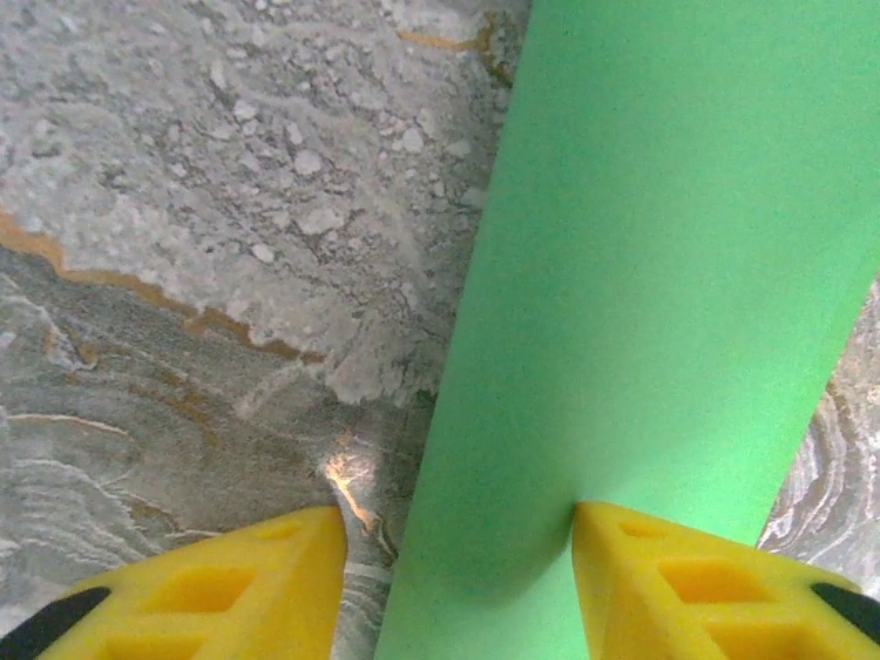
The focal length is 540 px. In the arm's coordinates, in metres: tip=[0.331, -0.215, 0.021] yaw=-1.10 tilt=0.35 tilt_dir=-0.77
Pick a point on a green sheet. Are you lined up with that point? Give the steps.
Green sheet: at (677, 257)
Where the gripper would land: (451, 527)
Error right in the image ~ 0.039 m
Error up in the image ~ 0.045 m
Image right, in the arm's axes = (cos(yaw), sin(yaw)) = (cos(-1.10), sin(-1.10)) = (0.454, -0.891)
Image up, in the arm's axes = (-sin(yaw), cos(yaw)) = (0.891, 0.454)
Move = error right * image right + error up * image up = 0.039 * (0.454, -0.891) + 0.045 * (0.891, 0.454) = (0.058, -0.014) m
Target = tip + move = (0.331, -0.215) + (0.058, -0.014) = (0.389, -0.229) m
Distance to move = sqrt(0.058**2 + (-0.014)**2) = 0.060 m
Lined up (within 0.02 m)? 0.060 >= 0.02, so no
